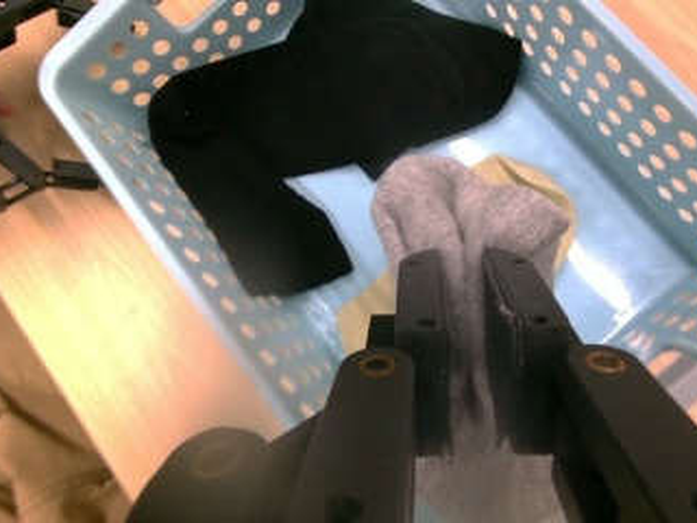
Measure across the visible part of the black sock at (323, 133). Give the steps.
True span ≈ 18.7 cm
Opposite edges: (201, 214), (485, 26)
Span in the image = √((485 - 201)² + (214 - 26)²) = 341 px
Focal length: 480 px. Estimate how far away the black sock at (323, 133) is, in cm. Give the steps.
Distance from the camera = focal length · true span / span in the image = 480 · 18.7 / 341 = 26.3 cm
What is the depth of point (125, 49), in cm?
23.8
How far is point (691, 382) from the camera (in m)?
0.176
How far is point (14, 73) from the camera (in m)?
0.316
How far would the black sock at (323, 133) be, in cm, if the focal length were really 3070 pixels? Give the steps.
Distance from the camera = focal length · true span / span in the image = 3070 · 18.7 / 341 = 168.4 cm
